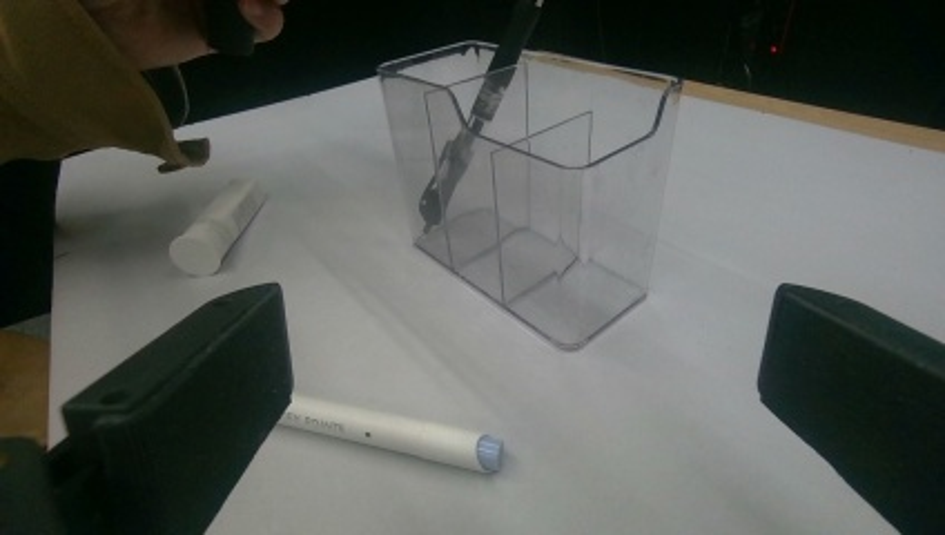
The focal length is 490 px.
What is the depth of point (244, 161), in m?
0.416
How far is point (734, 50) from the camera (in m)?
1.777
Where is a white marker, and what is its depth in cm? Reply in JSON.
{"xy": [437, 442], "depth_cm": 16.8}
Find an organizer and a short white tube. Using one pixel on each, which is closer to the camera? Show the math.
Organizer: pixel (542, 230), depth ~ 18.3 cm
Short white tube: pixel (201, 246), depth ~ 27.2 cm
Compare the depths: 18.3 < 27.2
Answer: organizer
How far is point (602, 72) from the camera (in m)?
0.201
